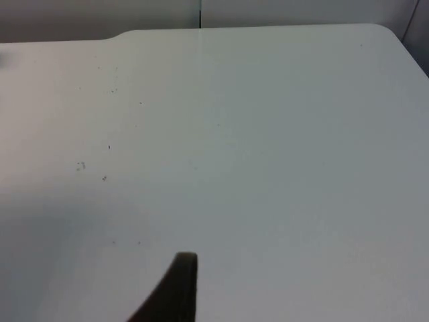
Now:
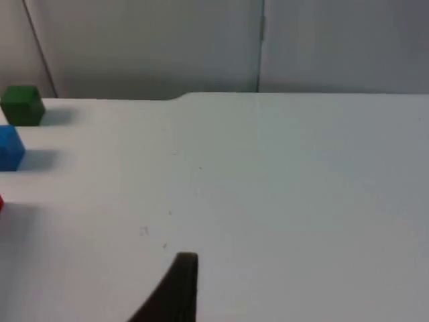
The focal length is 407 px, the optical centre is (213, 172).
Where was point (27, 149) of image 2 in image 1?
out of view
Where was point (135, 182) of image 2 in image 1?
[74, 120]
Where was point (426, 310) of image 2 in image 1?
[371, 214]
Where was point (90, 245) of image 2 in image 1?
[30, 184]
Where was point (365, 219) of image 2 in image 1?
[311, 139]
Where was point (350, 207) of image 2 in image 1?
[296, 129]
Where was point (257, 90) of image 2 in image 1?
[200, 25]
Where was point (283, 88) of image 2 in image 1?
[227, 23]
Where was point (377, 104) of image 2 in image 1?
[321, 34]
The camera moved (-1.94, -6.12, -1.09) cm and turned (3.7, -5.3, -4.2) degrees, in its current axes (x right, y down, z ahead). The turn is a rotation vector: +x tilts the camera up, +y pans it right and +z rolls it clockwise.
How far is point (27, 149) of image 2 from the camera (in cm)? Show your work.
Match in image 1: out of view, so can't triangulate
Depth ≈ 65.3 cm
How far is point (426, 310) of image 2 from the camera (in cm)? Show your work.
Match in image 1: (371, 214)
Lens distortion: small
Corrected for the turn = (371, 214) rotated by (-3.7, 5.3, 4.2) degrees = (413, 257)
Shift in y = 257 − 310 = -53 px
Pixels from centre = 257 − 172 = 85 px
Depth = (focal length × move down − pixels from centre × move ahead) / shift = (407 × (-6.12) − 85 × (-1.09)) / (-53) = (-2490.84 − (-92.65)) / (-53) = -2398.19 / (-53) = 45.2 cm
